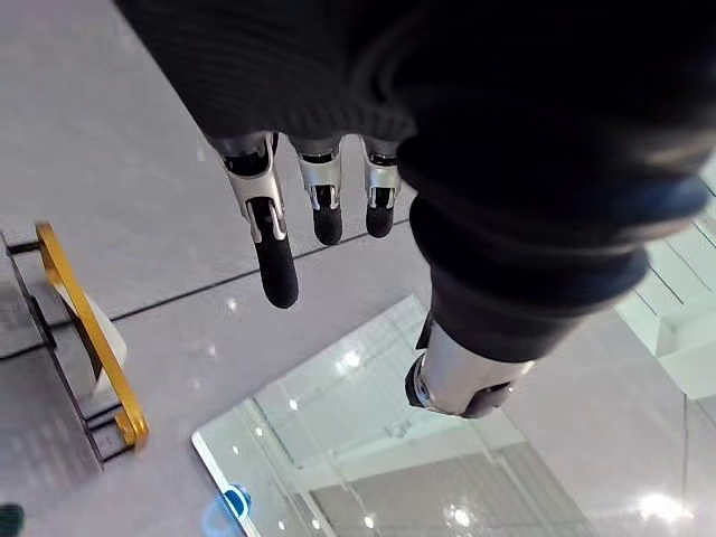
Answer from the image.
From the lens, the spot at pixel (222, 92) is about 69 millimetres away.
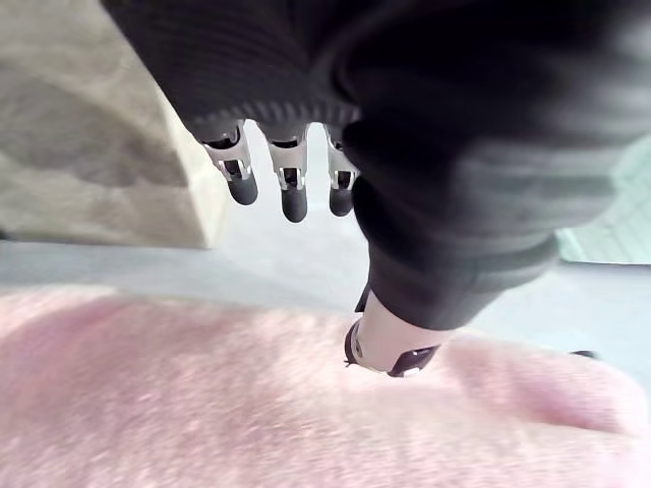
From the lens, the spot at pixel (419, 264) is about 73 millimetres away.
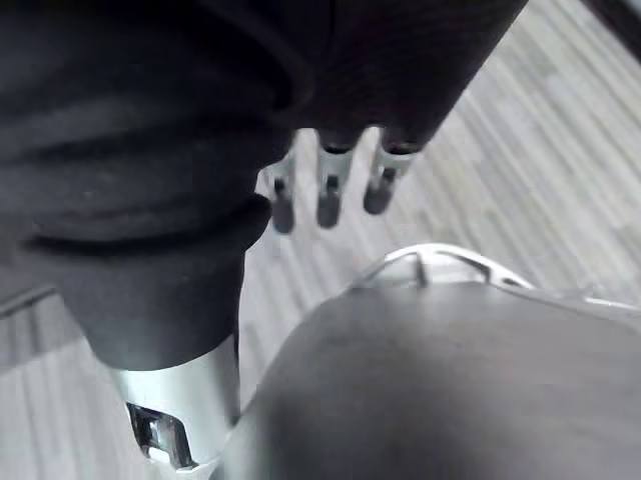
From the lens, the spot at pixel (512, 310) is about 176 millimetres away.
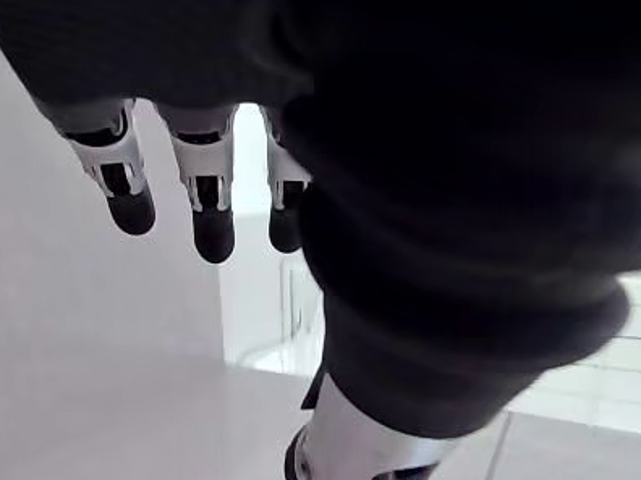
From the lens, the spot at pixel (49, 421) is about 672 millimetres away.
